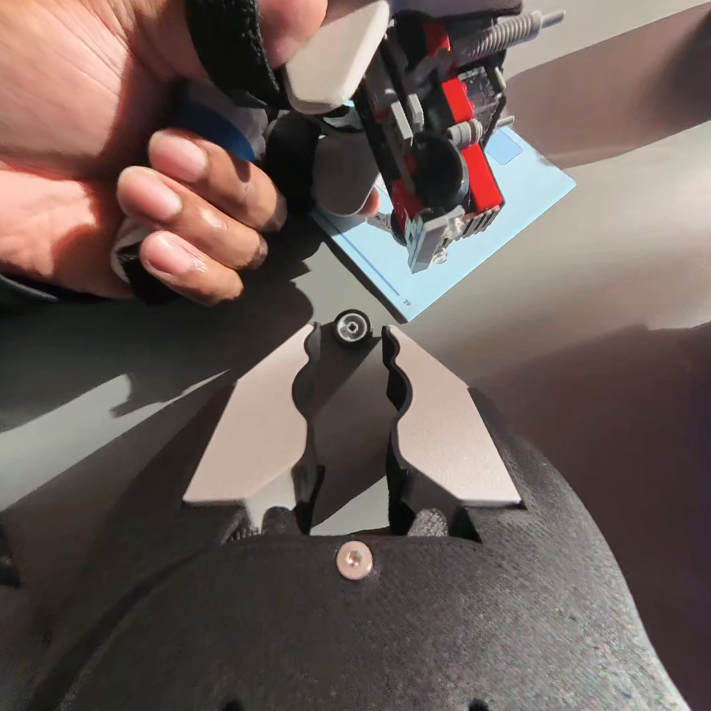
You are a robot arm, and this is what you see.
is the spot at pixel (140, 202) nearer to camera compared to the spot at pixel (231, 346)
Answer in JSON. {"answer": true}
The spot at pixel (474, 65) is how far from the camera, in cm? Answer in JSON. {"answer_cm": 10.8}
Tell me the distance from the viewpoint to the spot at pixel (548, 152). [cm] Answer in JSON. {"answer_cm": 17.5}
